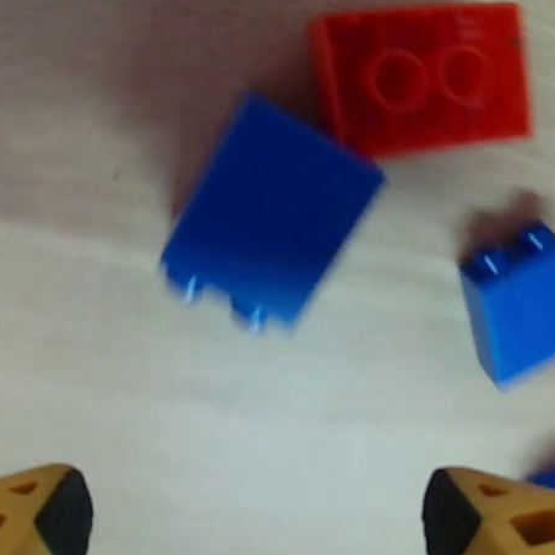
I need to know whether the blue brick at (281, 197) is less than 4 inches from the hand's fingertips.
a. No
b. Yes
b
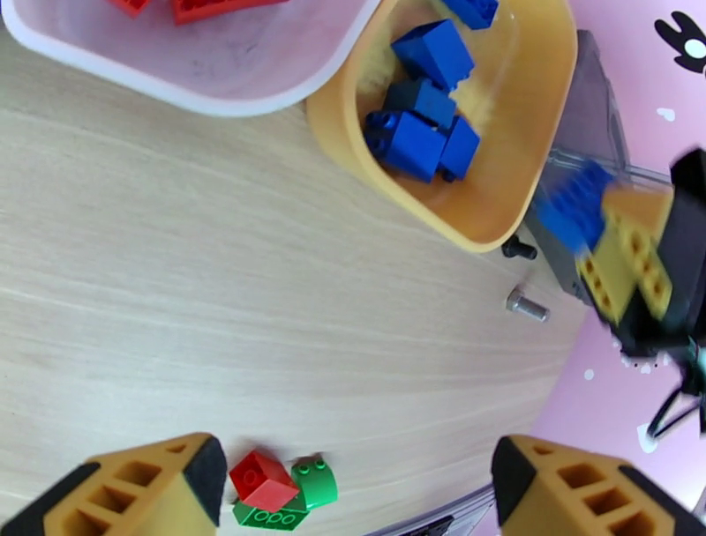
I need to know whether the green lego at (312, 473) is less than 7 inches from the hand's fingertips.
a. Yes
b. No
b
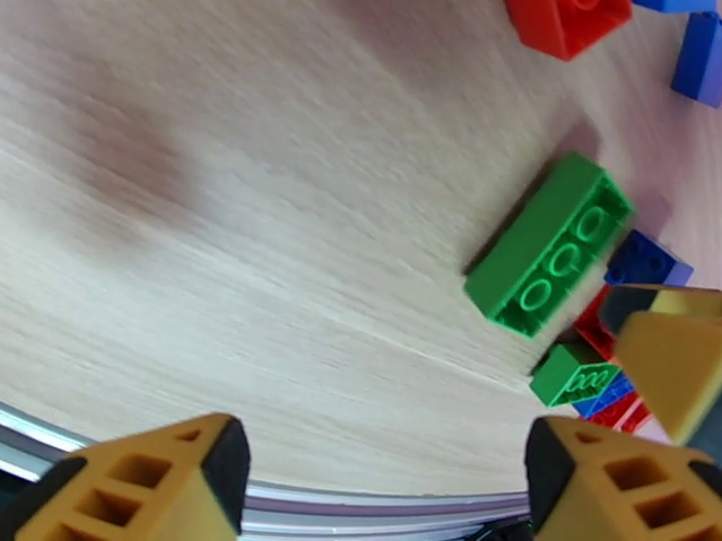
I need to know whether the green brick at (575, 215) is less than 6 inches from the hand's fingertips.
a. Yes
b. No
a
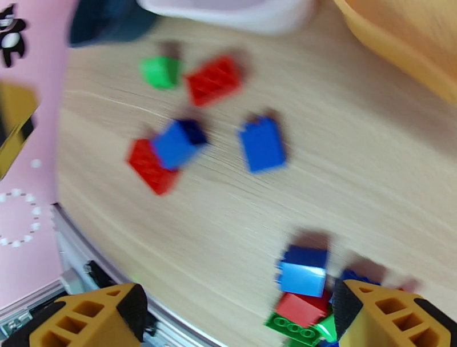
I need to know whether the red lego at (141, 159) is less than 6 inches from the hand's fingertips.
a. Yes
b. No
b
